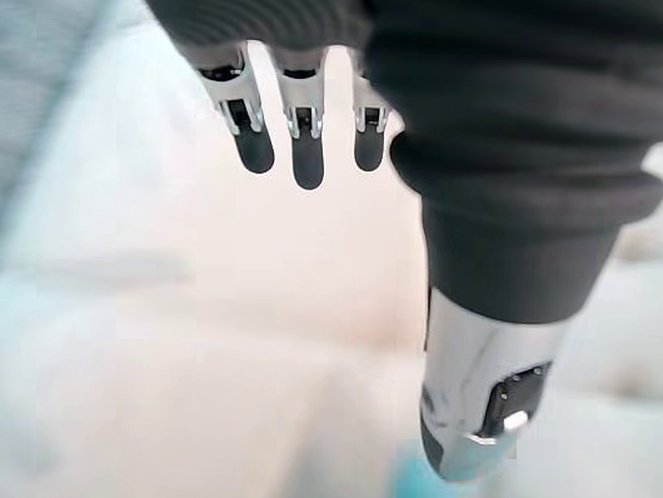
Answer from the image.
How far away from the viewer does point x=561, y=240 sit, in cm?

4.9 cm

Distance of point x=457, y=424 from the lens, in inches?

3.0 in

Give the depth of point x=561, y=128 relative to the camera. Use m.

0.043 m

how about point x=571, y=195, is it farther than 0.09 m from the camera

no

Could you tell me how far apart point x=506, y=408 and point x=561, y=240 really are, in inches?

1.5 in

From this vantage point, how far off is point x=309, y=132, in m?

0.158 m

